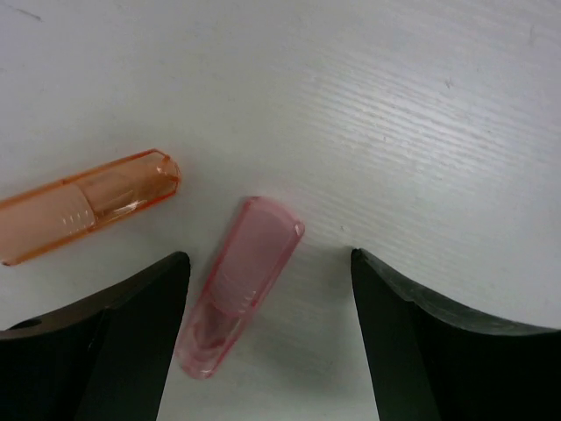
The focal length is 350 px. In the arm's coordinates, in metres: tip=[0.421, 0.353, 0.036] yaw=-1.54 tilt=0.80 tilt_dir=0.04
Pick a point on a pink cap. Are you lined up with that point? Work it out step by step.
Pink cap: pixel (266, 234)
Spot straight below the gripper: (270, 257)
Offset right in the image ≈ -0.002 m
Offset up in the image ≈ 0.010 m
Image right, in the arm's axes = (cos(yaw), sin(yaw)) = (cos(-1.54), sin(-1.54)) = (0.031, -1.000)
Image up, in the arm's axes = (-sin(yaw), cos(yaw)) = (1.000, 0.031)
Move = offset right × image right + offset up × image up = -0.002 × (0.031, -1.000) + 0.010 × (1.000, 0.031) = (0.010, 0.002) m
Target = tip + move = (0.421, 0.353) + (0.010, 0.002) = (0.431, 0.355) m
Length of the move = √(0.010² + 0.002²) = 0.010 m
Lined up (within 0.02 m)? 0.010 < 0.02, so yes
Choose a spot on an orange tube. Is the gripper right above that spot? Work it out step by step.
Orange tube: pixel (51, 215)
Spot straight below the gripper: (270, 257)
Offset right in the image ≈ -0.087 m
Offset up in the image ≈ 0.021 m
Image right, in the arm's axes = (cos(yaw), sin(yaw)) = (cos(-1.54), sin(-1.54)) = (0.031, -1.000)
Image up, in the arm's axes = (-sin(yaw), cos(yaw)) = (1.000, 0.031)
Move = offset right × image right + offset up × image up = -0.087 × (0.031, -1.000) + 0.021 × (1.000, 0.031) = (0.018, 0.088) m
Target = tip + move = (0.421, 0.353) + (0.018, 0.088) = (0.439, 0.441) m
Length of the move = √(0.018² + 0.088²) = 0.090 m
Lined up (within 0.02 m)? 0.090 ≥ 0.02, so no
